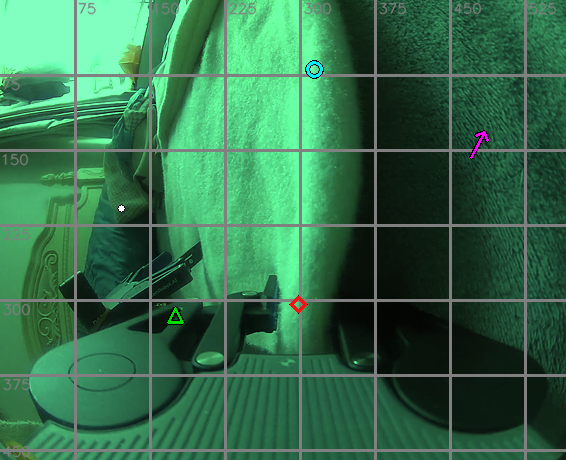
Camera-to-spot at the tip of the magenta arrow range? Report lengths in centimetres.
6.8 centimeters.

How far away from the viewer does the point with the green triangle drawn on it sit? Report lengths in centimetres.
7.9 centimeters.

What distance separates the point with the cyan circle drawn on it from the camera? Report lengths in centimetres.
9.7 centimeters.

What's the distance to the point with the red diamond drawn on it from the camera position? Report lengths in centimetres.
8.9 centimeters.

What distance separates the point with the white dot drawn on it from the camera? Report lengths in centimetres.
79.1 centimeters.

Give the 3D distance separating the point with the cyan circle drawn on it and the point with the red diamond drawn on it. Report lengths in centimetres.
9.4 centimeters.

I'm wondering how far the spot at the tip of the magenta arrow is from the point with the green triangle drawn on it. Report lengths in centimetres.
12.3 centimeters.

